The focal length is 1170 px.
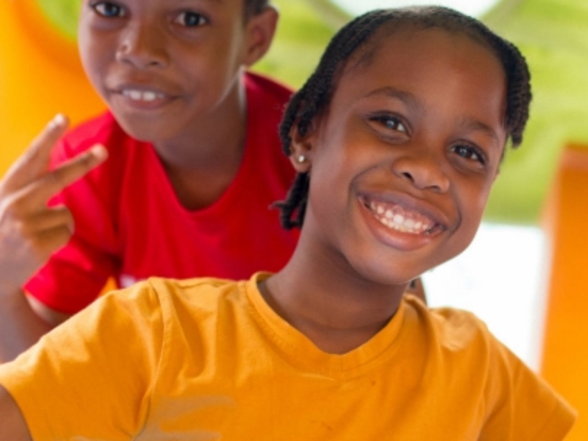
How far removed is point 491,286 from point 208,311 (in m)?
0.90

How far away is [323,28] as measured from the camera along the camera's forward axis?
167cm

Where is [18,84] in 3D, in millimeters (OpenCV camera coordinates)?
(-383, -189, 1650)

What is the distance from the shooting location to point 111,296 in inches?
35.0

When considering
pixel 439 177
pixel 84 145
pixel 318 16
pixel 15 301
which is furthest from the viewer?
pixel 318 16

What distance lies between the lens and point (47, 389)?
0.81 m

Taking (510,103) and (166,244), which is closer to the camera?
(510,103)

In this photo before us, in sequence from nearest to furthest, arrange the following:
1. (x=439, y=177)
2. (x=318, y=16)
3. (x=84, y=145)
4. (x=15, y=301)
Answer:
1. (x=439, y=177)
2. (x=15, y=301)
3. (x=84, y=145)
4. (x=318, y=16)

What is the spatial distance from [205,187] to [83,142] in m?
0.15

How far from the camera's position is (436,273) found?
5.83 feet

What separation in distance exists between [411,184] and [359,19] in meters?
0.20

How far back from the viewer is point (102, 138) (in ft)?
4.47

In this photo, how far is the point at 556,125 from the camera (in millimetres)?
1764

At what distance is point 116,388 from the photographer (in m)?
0.84

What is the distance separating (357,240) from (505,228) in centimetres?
91

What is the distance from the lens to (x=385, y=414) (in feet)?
3.01

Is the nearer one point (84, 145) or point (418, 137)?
point (418, 137)

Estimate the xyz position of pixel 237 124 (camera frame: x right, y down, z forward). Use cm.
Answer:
(-6, -11, 133)

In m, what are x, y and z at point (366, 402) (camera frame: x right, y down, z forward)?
(0.06, 0.14, 0.91)

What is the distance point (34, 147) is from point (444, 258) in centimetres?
34

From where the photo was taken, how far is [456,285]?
1.75m

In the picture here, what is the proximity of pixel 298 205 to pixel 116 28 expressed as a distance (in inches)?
10.9
